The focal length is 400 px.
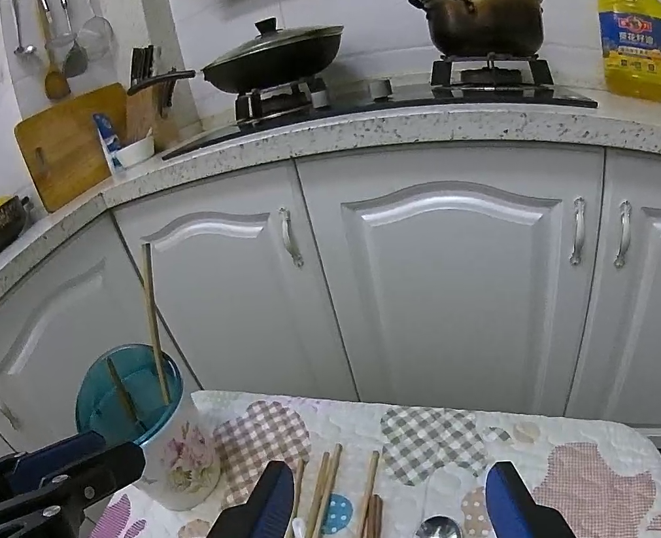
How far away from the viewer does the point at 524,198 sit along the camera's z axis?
1.700 feet

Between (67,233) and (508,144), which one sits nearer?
(508,144)

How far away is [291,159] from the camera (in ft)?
1.994

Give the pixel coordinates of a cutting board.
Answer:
[67, 143]

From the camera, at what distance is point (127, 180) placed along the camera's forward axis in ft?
2.300

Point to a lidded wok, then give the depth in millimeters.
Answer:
(276, 55), 735 millimeters

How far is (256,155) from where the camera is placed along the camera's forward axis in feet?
1.956

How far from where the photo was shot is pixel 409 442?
14.02 inches

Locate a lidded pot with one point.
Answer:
(482, 16)

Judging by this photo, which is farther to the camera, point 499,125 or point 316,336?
point 316,336

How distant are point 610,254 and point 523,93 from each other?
0.932 feet

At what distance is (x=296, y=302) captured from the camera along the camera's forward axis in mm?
757

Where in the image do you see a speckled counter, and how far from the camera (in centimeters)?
(446, 127), 48.6 centimeters

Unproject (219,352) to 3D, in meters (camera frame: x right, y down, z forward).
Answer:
(-0.268, 0.188, 0.923)

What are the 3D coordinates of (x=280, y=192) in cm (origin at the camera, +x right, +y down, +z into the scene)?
(-8.2, -12.5, 64.4)

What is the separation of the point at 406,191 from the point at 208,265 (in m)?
0.416

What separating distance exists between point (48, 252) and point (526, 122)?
0.789m

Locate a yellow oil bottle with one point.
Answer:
(633, 35)

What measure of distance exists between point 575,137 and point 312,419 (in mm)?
471

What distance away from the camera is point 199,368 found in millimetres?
984

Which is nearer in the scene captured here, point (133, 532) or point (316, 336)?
point (133, 532)

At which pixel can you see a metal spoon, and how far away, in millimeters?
[437, 537], 255 millimeters

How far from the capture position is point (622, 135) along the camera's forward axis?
397mm
